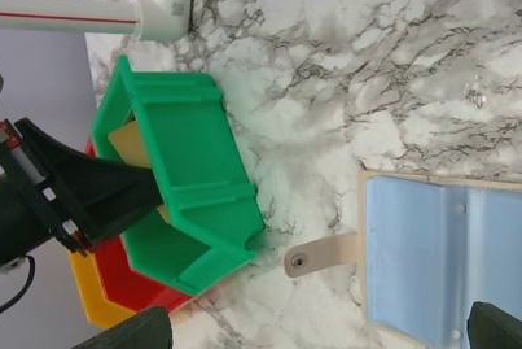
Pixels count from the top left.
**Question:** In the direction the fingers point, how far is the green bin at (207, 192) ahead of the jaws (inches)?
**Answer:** Approximately 8.0 in.

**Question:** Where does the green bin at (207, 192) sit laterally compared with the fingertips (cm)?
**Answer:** 9.3 cm left, approximately.

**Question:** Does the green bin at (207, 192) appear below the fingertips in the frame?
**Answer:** No.

